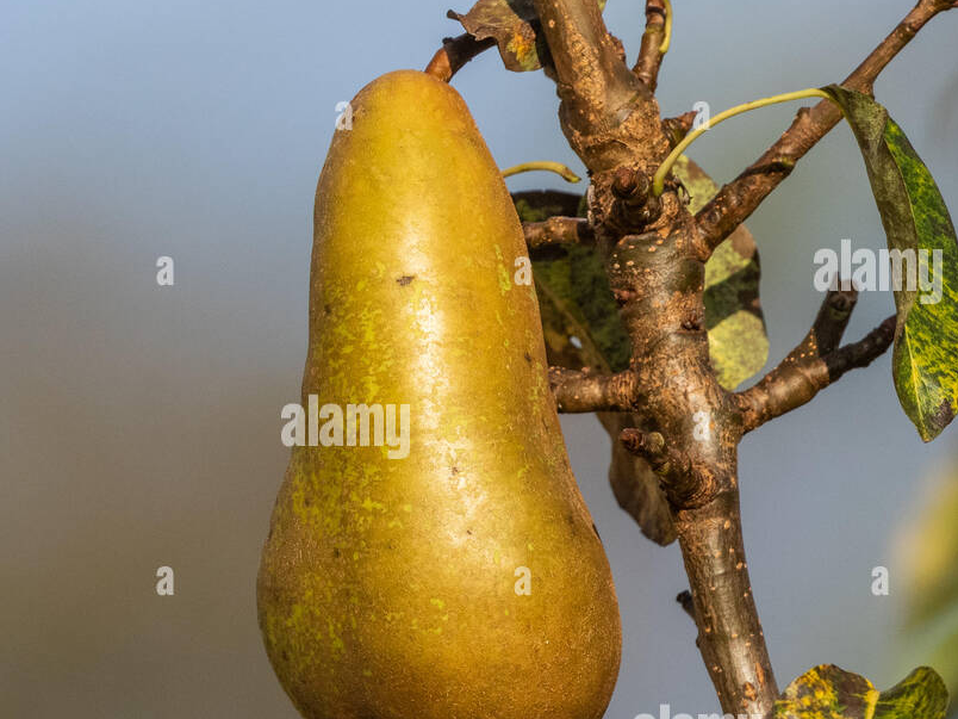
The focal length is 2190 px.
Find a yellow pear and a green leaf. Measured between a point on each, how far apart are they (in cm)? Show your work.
Yellow pear: pixel (433, 473), depth: about 35.4 cm
Green leaf: pixel (912, 235), depth: about 34.4 cm
Gap across the image: about 8.4 cm
Depth gap = 35.4 - 34.4 = 1.0 cm
Total distance = sqrt(gap across the image^2 + depth gap^2) = sqrt(8.4^2 + 1.0^2) = 8.5 cm
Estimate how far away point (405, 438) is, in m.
0.36
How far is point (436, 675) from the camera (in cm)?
34.7
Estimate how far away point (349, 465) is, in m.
0.36
